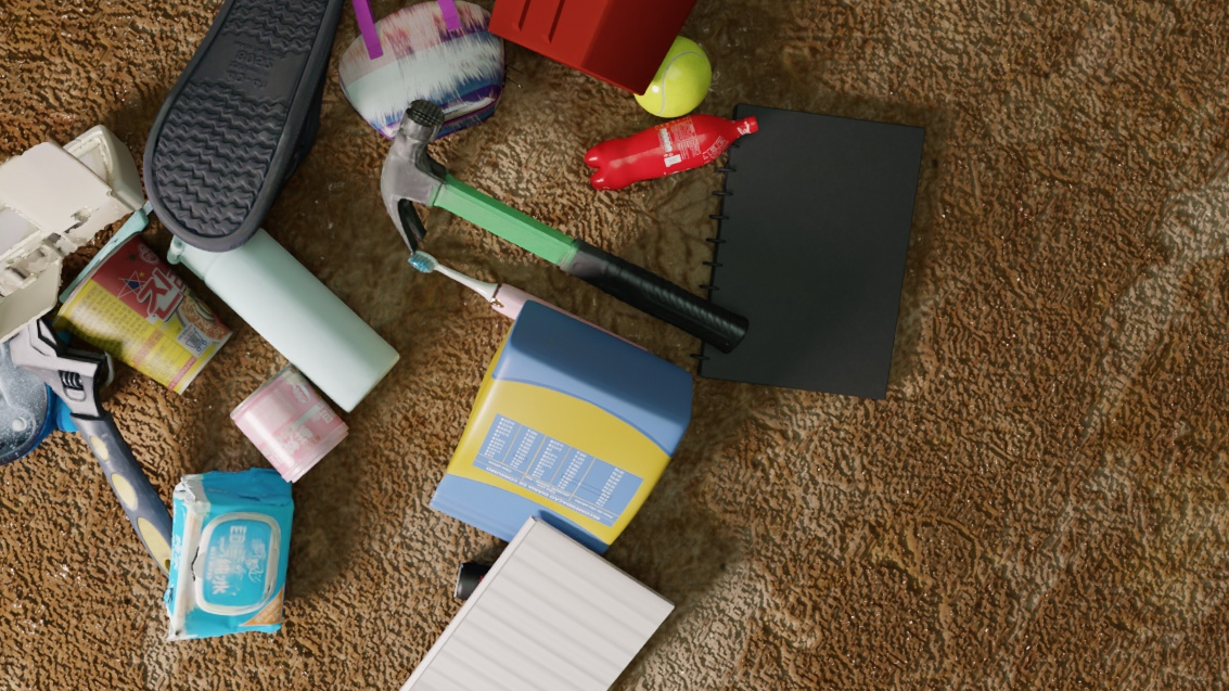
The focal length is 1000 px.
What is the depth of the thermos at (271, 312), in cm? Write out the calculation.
Edge pixels: (174, 236), (363, 398)
Actual span across the view ≈ 20.6 cm
Apparent span = √((363 - 174)² + (398 - 236)²) = 249 px
Distance from the camera = focal length × actual span / apparent span = 1000 × 20.6 / 249 = 82.7 cm
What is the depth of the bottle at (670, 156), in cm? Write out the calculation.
Edge pixels: (587, 165), (755, 117)
Actual span across the view ≈ 14.4 cm
Apparent span = √((755 - 587)² + (165 - 117)²) = 175 px
Distance from the camera = focal length × actual span / apparent span = 1000 × 14.4 / 175 = 82.3 cm
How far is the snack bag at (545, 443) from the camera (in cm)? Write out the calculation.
Edge pixels: (600, 328), (502, 539)
Actual span across the view ≈ 19.1 cm
Apparent span = √((600 - 502)² + (539 - 328)²) = 233 px
Distance from the camera = focal length × actual span / apparent span = 1000 × 19.1 / 233 = 82.0 cm
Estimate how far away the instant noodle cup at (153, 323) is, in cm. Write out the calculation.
Edge pixels: (87, 269), (203, 368)
Actual span across the view ≈ 12.5 cm
Apparent span = √((203 - 87)² + (368 - 269)²) = 153 px
Distance from the camera = focal length × actual span / apparent span = 1000 × 12.5 / 153 = 81.7 cm
